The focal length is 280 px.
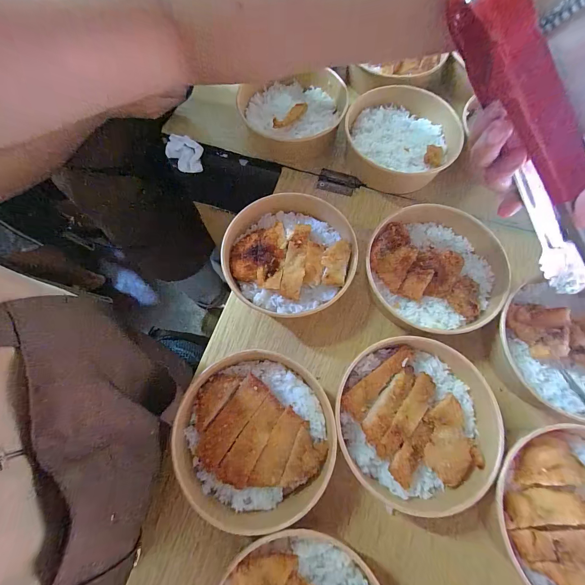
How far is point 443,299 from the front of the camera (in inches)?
12.15

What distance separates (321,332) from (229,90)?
37.9cm

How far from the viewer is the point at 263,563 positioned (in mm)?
236

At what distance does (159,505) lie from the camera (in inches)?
10.79

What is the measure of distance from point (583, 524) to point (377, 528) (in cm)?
16.7

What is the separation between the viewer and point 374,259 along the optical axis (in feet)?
1.02

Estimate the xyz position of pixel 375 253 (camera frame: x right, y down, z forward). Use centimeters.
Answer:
(9.1, -4.2, 31.0)

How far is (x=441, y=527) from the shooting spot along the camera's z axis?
263 mm

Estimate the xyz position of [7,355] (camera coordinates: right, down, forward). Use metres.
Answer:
(-0.166, 0.037, 0.165)

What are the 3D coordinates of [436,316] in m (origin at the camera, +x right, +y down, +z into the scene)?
(0.154, 0.025, 0.304)

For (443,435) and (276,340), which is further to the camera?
(276,340)

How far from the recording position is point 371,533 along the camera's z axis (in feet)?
0.87

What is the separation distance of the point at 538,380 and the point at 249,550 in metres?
0.31

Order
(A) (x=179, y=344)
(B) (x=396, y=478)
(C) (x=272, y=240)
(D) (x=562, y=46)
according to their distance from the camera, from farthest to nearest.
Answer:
(A) (x=179, y=344) > (C) (x=272, y=240) > (B) (x=396, y=478) > (D) (x=562, y=46)

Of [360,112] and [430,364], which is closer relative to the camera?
[430,364]

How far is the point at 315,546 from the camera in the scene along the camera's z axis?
244 millimetres

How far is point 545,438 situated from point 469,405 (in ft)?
0.21

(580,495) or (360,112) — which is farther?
(360,112)

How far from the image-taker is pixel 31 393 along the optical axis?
6.63 inches

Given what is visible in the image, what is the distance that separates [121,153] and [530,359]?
0.60 metres

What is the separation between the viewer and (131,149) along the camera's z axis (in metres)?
0.43

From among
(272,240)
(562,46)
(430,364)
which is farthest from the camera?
(272,240)

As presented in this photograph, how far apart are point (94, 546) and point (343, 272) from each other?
0.28m
